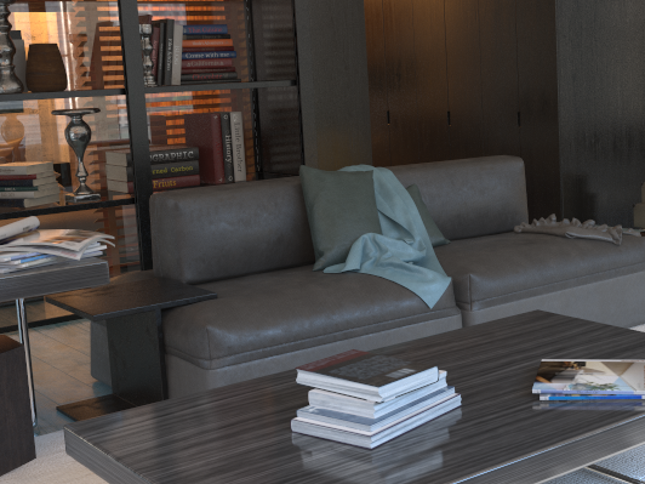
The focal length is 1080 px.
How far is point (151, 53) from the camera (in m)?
5.168
